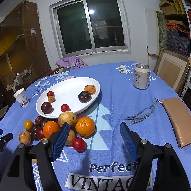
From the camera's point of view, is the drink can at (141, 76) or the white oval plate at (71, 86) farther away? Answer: white oval plate
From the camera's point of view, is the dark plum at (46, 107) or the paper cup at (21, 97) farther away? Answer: paper cup
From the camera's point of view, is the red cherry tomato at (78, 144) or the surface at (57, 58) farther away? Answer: surface at (57, 58)
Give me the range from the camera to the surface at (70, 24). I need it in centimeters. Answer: 114.0
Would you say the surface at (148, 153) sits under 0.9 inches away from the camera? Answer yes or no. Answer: no
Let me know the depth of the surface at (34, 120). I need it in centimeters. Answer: 27.1
